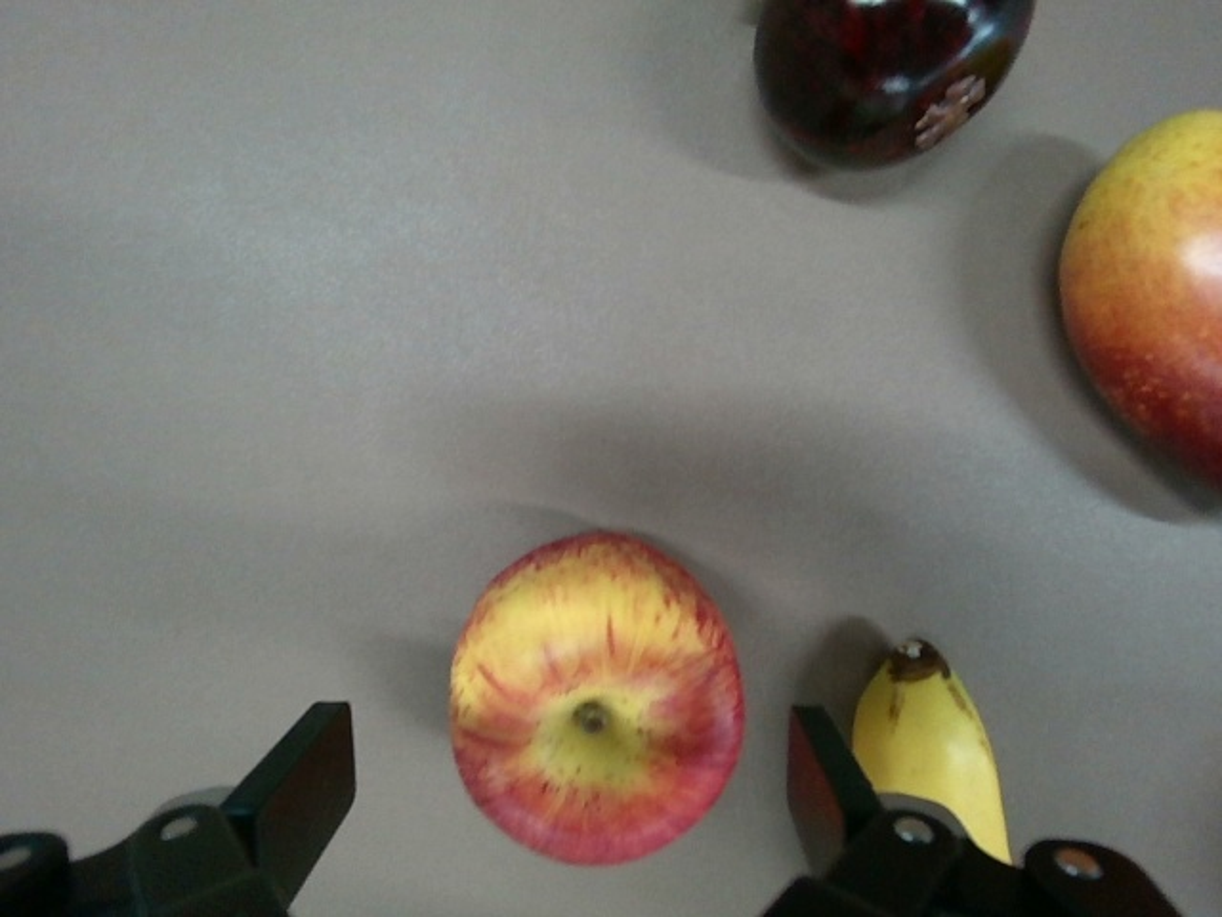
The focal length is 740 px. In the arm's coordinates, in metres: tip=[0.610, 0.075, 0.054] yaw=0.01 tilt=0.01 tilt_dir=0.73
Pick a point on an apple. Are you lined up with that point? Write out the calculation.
Apple: at (596, 696)
Spot straight below the gripper: (570, 746)
Error right in the picture ~ 0.006 m
Error up in the picture ~ 0.012 m
Picture right, in the arm's axes = (cos(yaw), sin(yaw)) = (cos(0.01), sin(0.01)) = (1.000, 0.010)
Picture up, in the arm's axes = (-sin(yaw), cos(yaw)) = (-0.010, 1.000)
Move = error right * picture right + error up * picture up = 0.006 * (1.000, 0.010) + 0.012 * (-0.010, 1.000) = (0.006, 0.012) m
Goal = tip + move = (0.610, 0.075) + (0.006, 0.012) = (0.616, 0.087) m
Distance to move = sqrt(0.006**2 + 0.012**2) = 0.013 m
Lined up (within 0.02 m)? 0.013 < 0.02, so yes
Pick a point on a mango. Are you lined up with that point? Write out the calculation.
Mango: at (1156, 287)
Spot straight below the gripper: (570, 746)
Error right in the picture ~ 0.140 m
Error up in the picture ~ 0.101 m
Picture right, in the arm's axes = (cos(yaw), sin(yaw)) = (cos(0.01), sin(0.01)) = (1.000, 0.010)
Picture up, in the arm's axes = (-sin(yaw), cos(yaw)) = (-0.010, 1.000)
Move = error right * picture right + error up * picture up = 0.140 * (1.000, 0.010) + 0.101 * (-0.010, 1.000) = (0.139, 0.102) m
Goal = tip + move = (0.610, 0.075) + (0.139, 0.102) = (0.749, 0.177) m
Distance to move = sqrt(0.139**2 + 0.102**2) = 0.172 m
Lined up (within 0.02 m)? 0.172 >= 0.02, so no
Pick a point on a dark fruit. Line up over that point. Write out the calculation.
Dark fruit: at (883, 69)
Spot straight below the gripper: (570, 746)
Error right in the picture ~ 0.071 m
Error up in the picture ~ 0.146 m
Picture right, in the arm's axes = (cos(yaw), sin(yaw)) = (cos(0.01), sin(0.01)) = (1.000, 0.010)
Picture up, in the arm's axes = (-sin(yaw), cos(yaw)) = (-0.010, 1.000)
Move = error right * picture right + error up * picture up = 0.071 * (1.000, 0.010) + 0.146 * (-0.010, 1.000) = (0.070, 0.147) m
Goal = tip + move = (0.610, 0.075) + (0.070, 0.147) = (0.680, 0.222) m
Distance to move = sqrt(0.070**2 + 0.147**2) = 0.163 m
Lined up before the move (within 0.02 m)? 0.163 >= 0.02, so no
